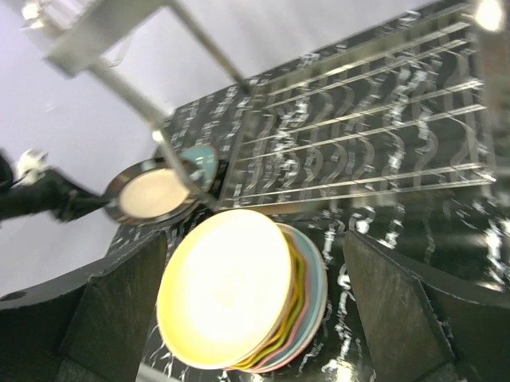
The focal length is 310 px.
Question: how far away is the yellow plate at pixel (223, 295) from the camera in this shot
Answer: 15.9 in

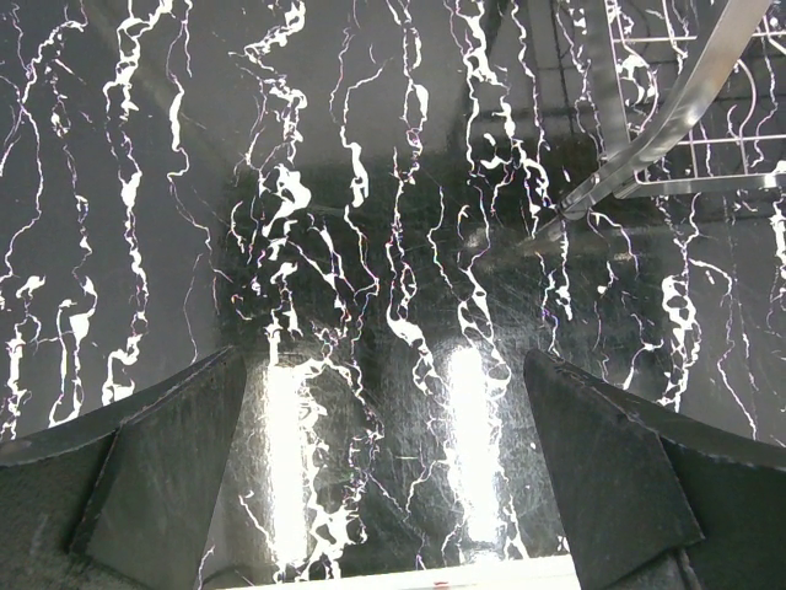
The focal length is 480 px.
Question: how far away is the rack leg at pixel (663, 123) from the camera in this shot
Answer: 9.6 in

